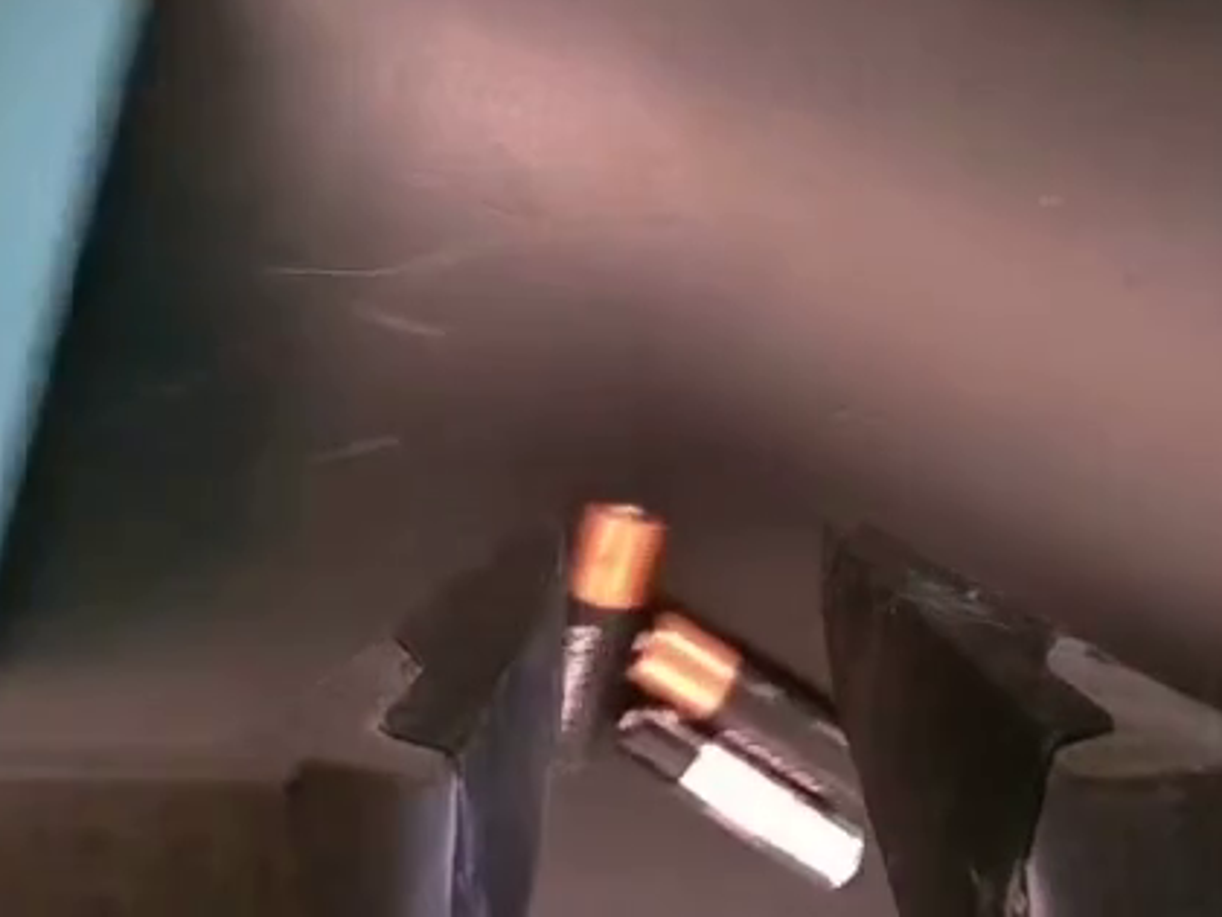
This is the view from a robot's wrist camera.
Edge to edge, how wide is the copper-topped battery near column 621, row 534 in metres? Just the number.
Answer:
0.015
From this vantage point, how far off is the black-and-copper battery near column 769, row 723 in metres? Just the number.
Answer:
0.184
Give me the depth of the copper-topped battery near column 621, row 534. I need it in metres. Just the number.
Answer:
0.177
